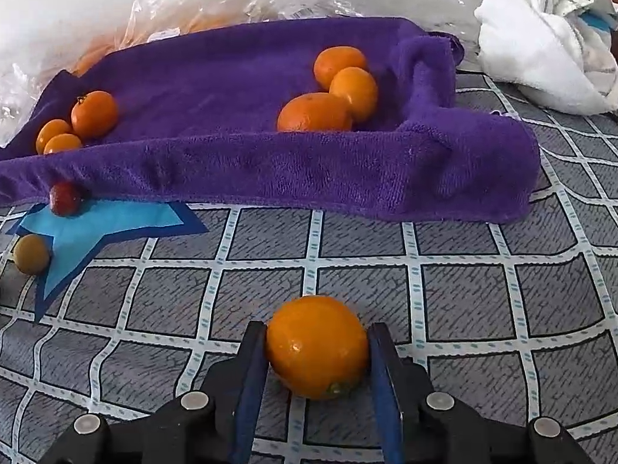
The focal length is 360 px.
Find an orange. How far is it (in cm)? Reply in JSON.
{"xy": [317, 347], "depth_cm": 10.2}
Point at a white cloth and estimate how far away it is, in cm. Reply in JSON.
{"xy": [550, 40], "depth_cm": 18.7}
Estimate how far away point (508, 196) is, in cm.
15.0
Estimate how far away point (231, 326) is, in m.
0.140
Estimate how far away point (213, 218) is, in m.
0.181
